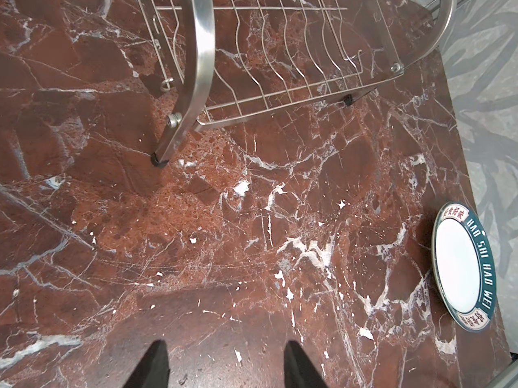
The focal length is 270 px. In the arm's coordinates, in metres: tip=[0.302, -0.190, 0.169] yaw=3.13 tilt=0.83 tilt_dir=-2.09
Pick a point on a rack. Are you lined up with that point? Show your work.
Rack: pixel (202, 43)
Spot straight below the gripper: (136, 309)
Offset right in the image ≈ -0.005 m, ignoring height (the point only appears right of the landing spot because of the viewpoint)
Offset up in the image ≈ 0.132 m
Image right, in the arm's axes = (cos(yaw), sin(yaw)) = (cos(3.13), sin(3.13)) = (-1.000, 0.012)
Image up, in the arm's axes = (-sin(yaw), cos(yaw)) = (-0.012, -1.000)
Move = offset right × image right + offset up × image up = -0.005 × (-1.000, 0.012) + 0.132 × (-0.012, -1.000) = (0.003, -0.132) m
Goal = tip + move = (0.302, -0.190) + (0.003, -0.132) = (0.305, -0.322) m
Length of the move = √(0.003² + (-0.132)²) = 0.132 m
Lined up (within 0.02 m)? 0.132 ≥ 0.02, so no
